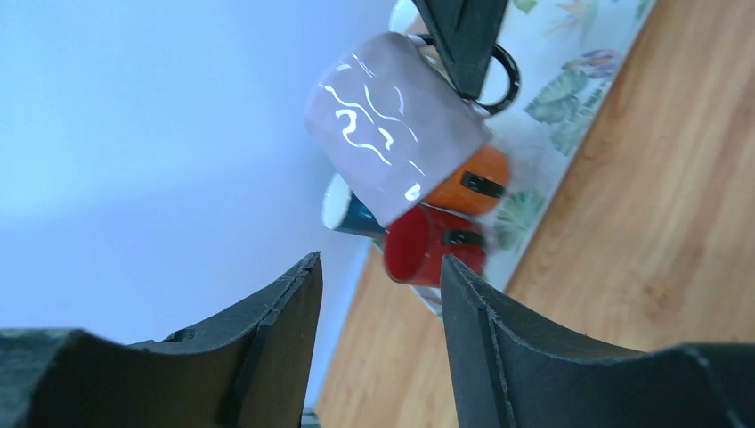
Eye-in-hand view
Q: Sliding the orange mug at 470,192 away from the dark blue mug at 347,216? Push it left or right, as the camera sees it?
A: right
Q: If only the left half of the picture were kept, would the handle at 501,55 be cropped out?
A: yes
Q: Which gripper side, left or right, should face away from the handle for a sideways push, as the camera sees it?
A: left
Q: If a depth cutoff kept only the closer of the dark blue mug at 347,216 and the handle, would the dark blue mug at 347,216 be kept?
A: no
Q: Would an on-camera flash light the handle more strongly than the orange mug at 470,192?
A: yes
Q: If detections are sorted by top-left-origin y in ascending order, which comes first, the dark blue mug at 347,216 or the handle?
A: the handle
